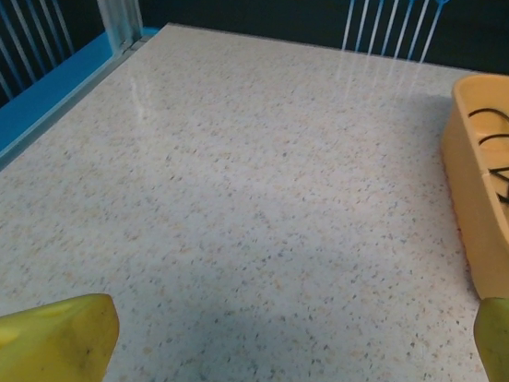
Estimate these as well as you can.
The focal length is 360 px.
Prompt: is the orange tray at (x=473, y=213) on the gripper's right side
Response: yes

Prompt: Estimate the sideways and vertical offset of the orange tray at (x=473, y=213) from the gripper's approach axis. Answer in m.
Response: 0.124 meters to the right, 0.057 meters down

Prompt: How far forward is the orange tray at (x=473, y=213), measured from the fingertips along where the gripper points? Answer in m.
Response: 0.147 meters

